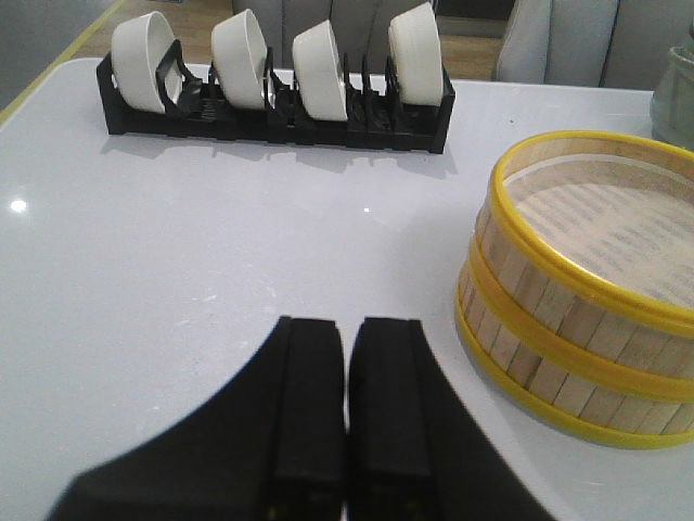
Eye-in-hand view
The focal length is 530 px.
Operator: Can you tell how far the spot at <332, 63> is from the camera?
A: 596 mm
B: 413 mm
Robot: A
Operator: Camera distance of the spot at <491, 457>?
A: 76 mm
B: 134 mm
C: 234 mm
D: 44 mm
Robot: A
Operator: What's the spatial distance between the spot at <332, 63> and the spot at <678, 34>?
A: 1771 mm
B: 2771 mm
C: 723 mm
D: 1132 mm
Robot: C
